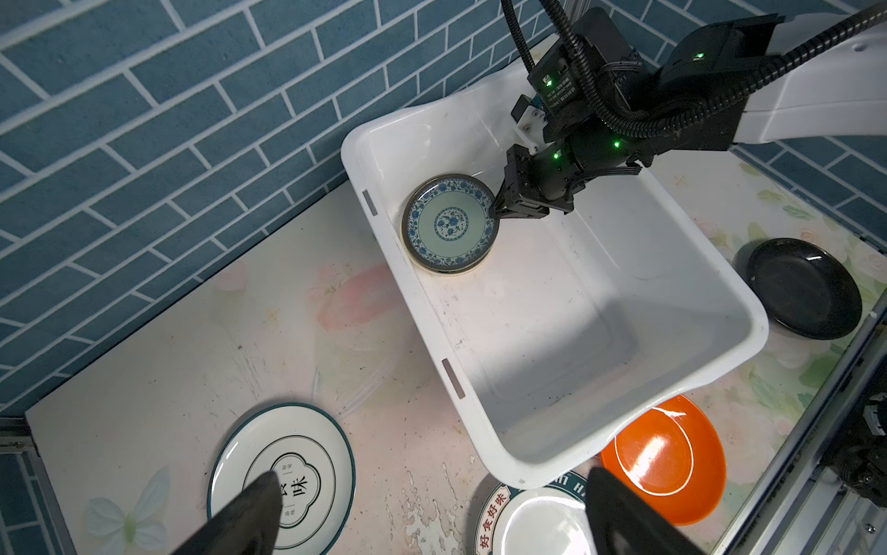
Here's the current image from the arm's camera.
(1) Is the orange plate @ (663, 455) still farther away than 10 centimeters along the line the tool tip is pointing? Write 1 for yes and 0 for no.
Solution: 1
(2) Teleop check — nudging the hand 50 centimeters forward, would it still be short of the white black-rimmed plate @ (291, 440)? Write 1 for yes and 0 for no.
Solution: 0
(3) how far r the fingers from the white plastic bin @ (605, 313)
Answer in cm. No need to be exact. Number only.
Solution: 45
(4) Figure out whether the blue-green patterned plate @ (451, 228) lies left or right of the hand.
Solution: right
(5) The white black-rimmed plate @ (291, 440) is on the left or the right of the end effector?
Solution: left
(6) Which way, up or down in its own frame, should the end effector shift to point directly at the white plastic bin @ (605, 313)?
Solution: down
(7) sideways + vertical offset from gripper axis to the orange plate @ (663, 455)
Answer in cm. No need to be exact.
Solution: 30 right, 25 down
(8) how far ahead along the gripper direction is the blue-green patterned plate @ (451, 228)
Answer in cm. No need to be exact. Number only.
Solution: 41
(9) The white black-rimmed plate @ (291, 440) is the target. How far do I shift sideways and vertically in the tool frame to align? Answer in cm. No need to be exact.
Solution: 18 left, 25 down
